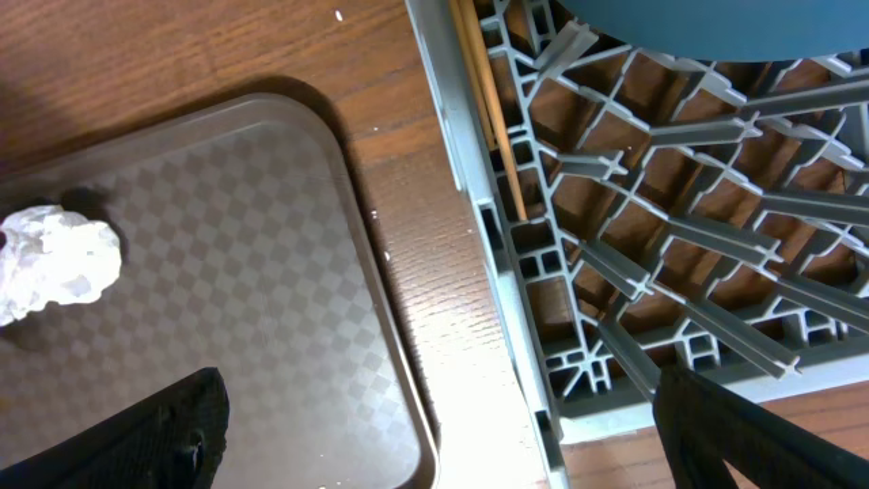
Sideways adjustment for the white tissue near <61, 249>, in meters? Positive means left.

+0.235

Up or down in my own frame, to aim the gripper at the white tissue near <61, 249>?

down

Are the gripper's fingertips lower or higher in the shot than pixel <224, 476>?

higher

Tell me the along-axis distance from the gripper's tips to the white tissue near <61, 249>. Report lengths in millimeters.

176

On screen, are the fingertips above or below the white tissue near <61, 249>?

below

